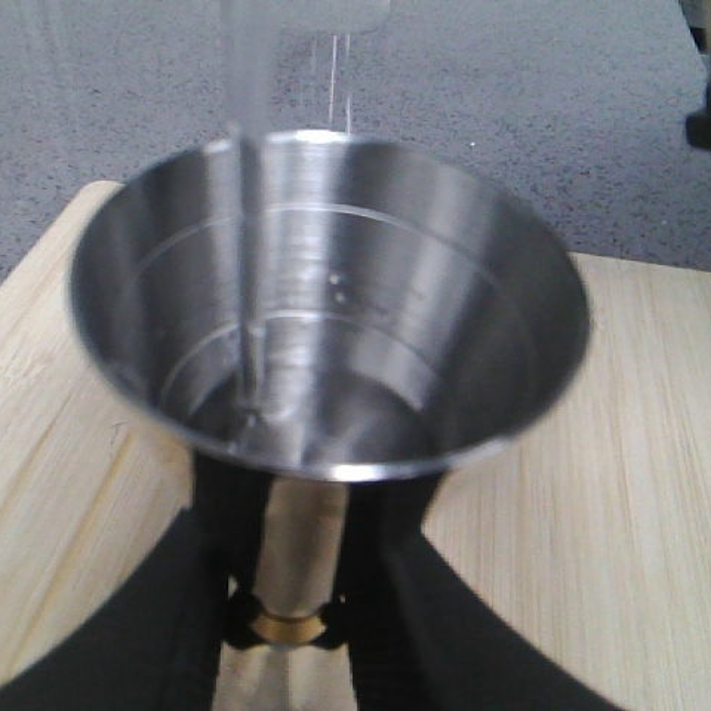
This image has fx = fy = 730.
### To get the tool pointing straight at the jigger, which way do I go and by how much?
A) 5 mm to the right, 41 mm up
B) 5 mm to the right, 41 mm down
A

